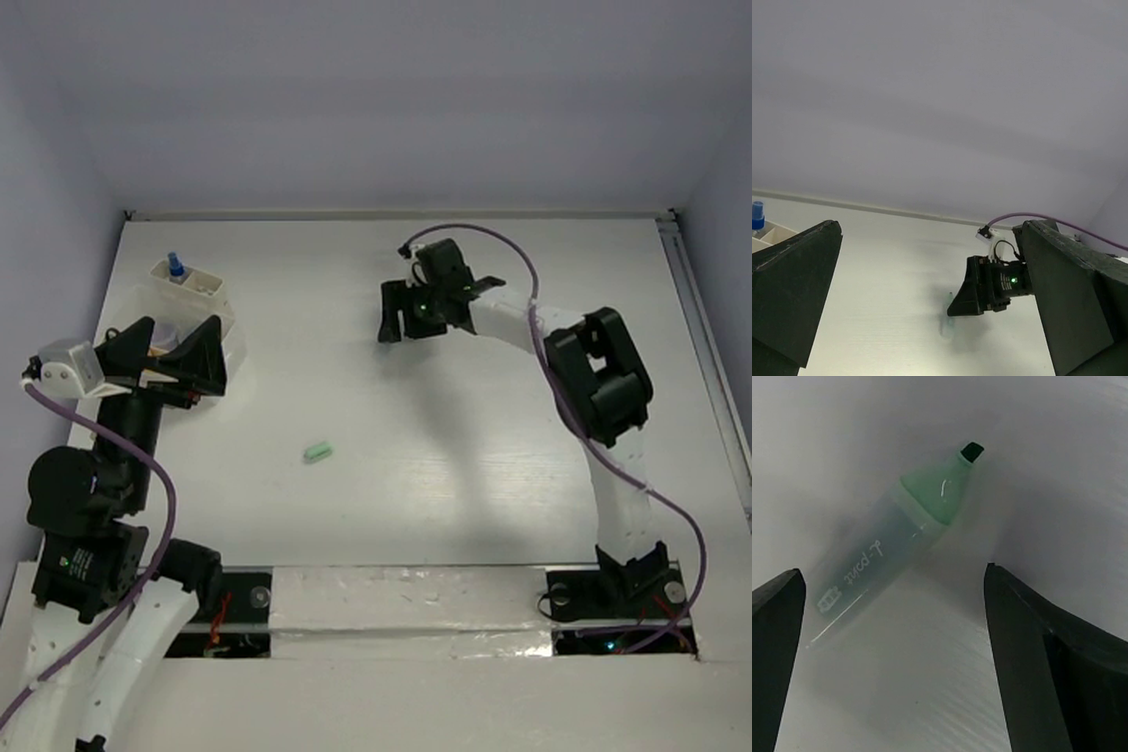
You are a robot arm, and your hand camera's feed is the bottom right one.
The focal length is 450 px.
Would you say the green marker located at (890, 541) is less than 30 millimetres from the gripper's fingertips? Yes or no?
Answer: Yes.
